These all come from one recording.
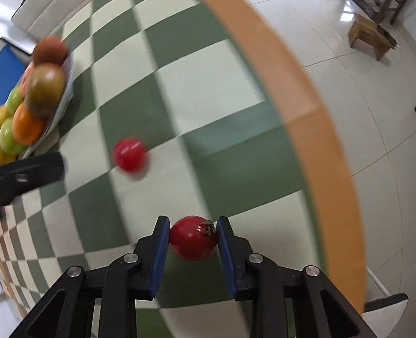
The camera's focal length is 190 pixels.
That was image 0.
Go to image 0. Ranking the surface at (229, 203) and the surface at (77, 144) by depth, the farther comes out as the surface at (77, 144).
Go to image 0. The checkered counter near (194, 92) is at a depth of 162 millimetres.
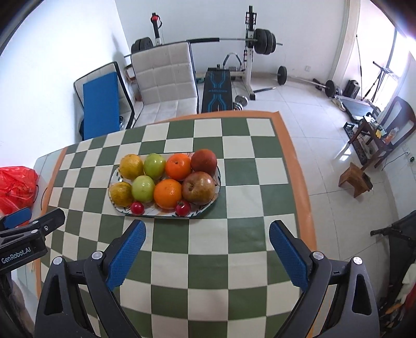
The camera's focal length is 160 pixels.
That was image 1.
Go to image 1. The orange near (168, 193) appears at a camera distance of 306 millimetres.
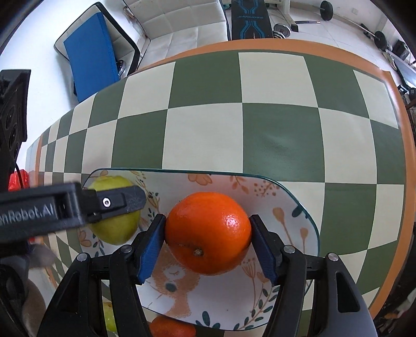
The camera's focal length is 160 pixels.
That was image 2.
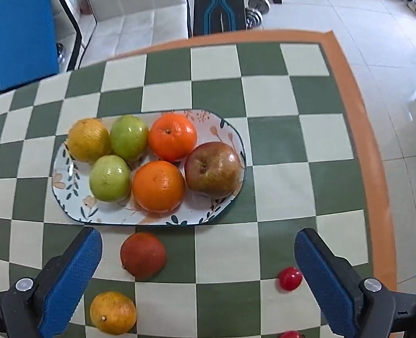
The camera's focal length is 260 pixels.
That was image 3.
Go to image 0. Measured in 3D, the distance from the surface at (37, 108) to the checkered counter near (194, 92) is 190 millimetres.
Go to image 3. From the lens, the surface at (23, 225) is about 344 millimetres away.
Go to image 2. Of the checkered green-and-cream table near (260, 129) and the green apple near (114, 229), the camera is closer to the green apple.
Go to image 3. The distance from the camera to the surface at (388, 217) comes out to 306 millimetres.
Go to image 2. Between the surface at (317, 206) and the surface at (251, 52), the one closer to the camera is the surface at (317, 206).
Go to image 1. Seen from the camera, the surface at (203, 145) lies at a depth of 425 millimetres.
